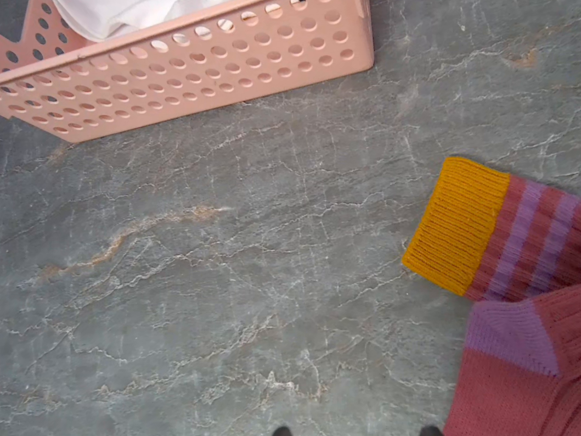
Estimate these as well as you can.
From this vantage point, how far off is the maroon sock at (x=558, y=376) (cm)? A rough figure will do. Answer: About 16 centimetres
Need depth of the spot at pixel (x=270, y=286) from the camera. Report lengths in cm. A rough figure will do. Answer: About 25 centimetres
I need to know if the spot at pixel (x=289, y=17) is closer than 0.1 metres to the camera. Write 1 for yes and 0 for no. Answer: 0
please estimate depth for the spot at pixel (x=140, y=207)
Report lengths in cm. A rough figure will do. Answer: About 31 centimetres
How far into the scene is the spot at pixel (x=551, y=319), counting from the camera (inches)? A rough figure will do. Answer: About 6 inches
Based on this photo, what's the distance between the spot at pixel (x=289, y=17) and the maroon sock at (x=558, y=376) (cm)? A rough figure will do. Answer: About 23 centimetres
